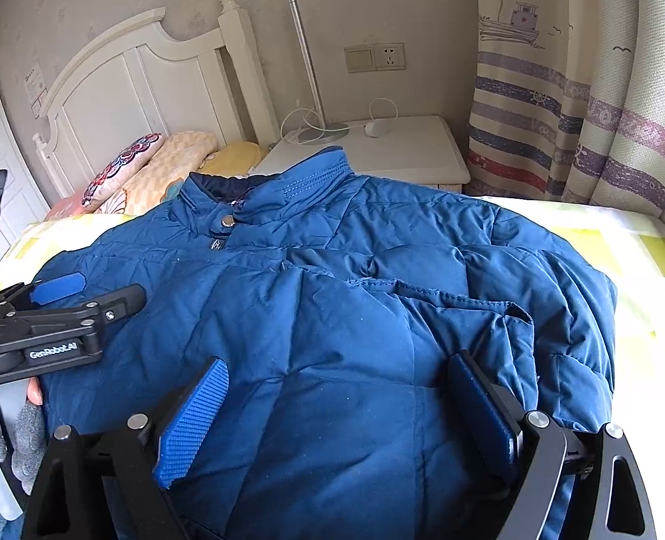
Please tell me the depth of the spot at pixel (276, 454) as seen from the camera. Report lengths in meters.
about 0.081 meters
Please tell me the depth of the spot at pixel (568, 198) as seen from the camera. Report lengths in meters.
about 0.274 meters
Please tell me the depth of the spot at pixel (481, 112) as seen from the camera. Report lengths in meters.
about 0.526 meters
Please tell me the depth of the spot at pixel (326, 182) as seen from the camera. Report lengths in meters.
about 0.236 meters
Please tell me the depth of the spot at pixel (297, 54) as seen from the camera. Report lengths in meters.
about 0.741 meters
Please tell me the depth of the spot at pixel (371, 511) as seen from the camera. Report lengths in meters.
about 0.062 meters
